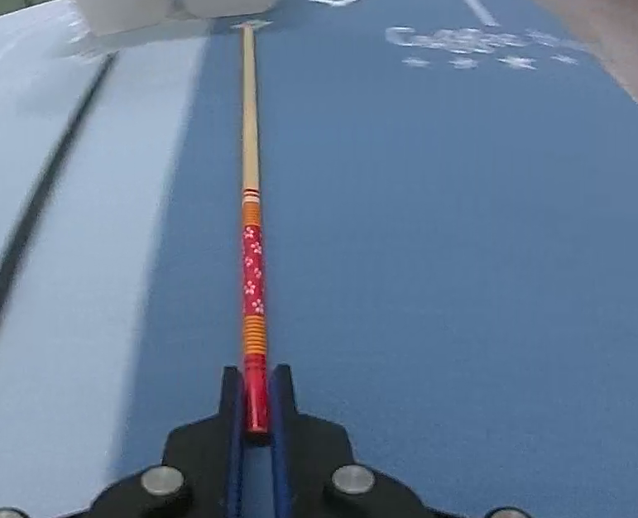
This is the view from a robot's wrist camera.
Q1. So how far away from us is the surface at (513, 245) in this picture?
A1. approx. 16.1 cm

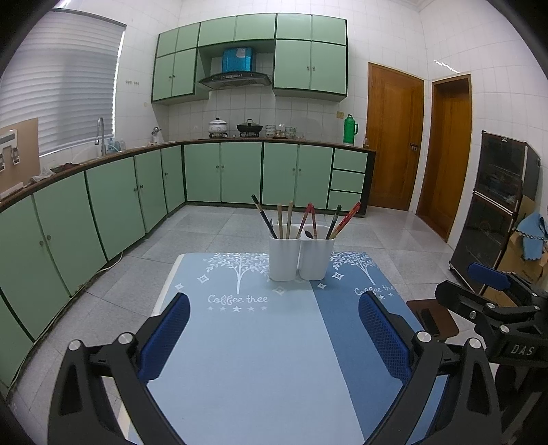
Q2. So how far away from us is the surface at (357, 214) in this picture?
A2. approx. 228.1 cm

